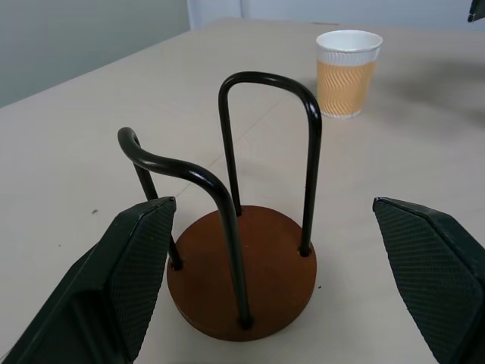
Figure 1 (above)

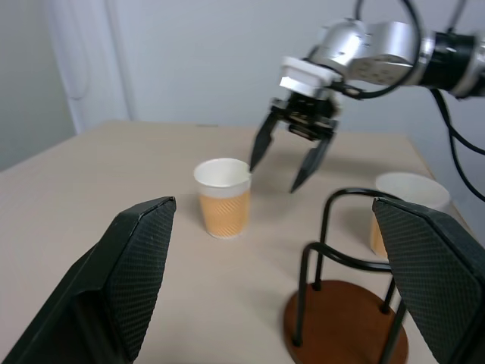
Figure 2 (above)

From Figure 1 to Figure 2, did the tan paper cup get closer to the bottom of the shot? Yes.
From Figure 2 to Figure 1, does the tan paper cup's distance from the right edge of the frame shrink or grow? Shrink.
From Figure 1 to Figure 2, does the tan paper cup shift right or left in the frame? Left.
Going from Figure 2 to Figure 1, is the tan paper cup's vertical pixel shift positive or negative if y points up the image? Positive.
